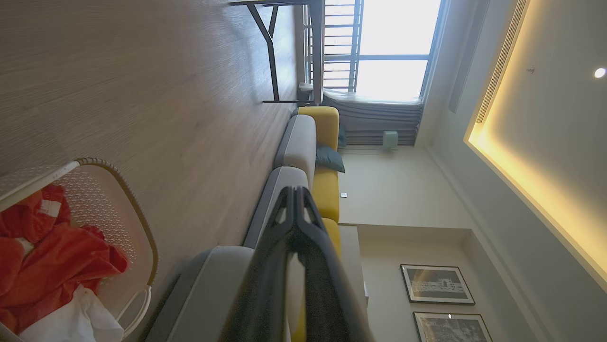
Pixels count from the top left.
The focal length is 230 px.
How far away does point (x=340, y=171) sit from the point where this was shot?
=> It's about 2.88 meters away.
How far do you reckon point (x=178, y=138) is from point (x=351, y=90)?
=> It's about 3.39 meters.
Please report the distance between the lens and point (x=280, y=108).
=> 2.41 meters from the camera.
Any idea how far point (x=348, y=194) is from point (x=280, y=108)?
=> Straight line: 1.37 meters.
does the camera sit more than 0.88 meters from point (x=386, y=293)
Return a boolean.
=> True
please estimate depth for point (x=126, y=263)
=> I'd estimate 0.43 meters.
